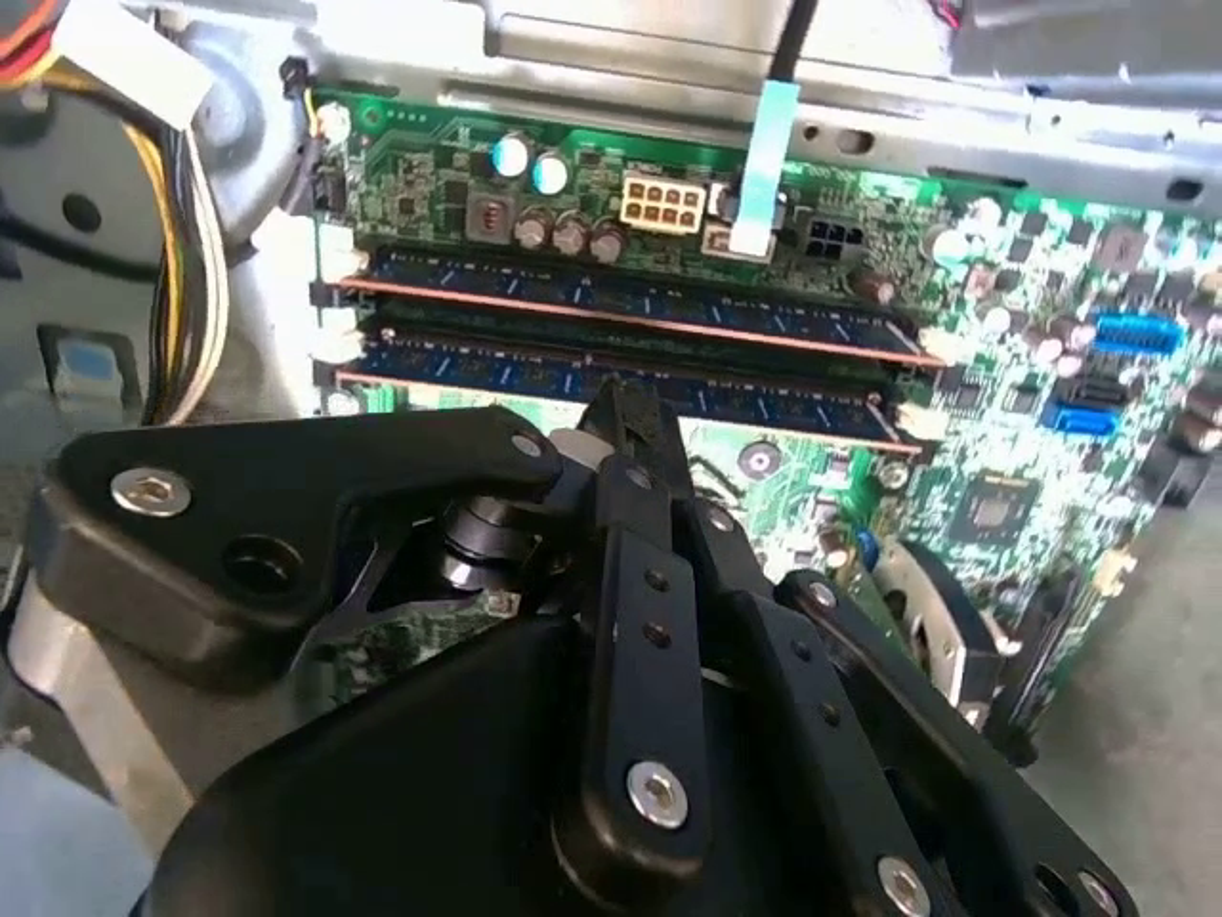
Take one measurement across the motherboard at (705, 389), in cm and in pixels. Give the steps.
Physical span ≈ 22.6 cm
Endpoints: (368, 332), (1202, 474)
Apparent span = sqrt((1202 - 368)^2 + (474 - 332)^2) = 846 px
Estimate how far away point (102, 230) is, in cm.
19.8
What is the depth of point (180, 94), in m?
0.15
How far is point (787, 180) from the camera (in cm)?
18.1
